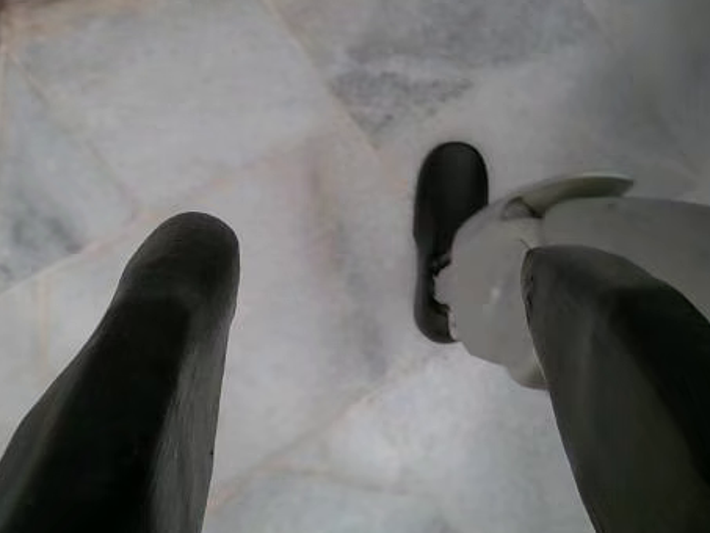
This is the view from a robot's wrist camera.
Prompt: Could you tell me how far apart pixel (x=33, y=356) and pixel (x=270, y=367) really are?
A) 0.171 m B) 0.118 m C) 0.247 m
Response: C

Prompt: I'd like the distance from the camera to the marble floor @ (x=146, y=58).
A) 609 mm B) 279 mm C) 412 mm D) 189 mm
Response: A

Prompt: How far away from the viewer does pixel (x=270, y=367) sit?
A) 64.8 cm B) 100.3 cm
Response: A

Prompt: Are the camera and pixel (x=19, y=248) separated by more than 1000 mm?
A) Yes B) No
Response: B

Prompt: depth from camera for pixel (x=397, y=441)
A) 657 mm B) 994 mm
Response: A

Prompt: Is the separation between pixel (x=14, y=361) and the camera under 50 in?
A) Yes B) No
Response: A

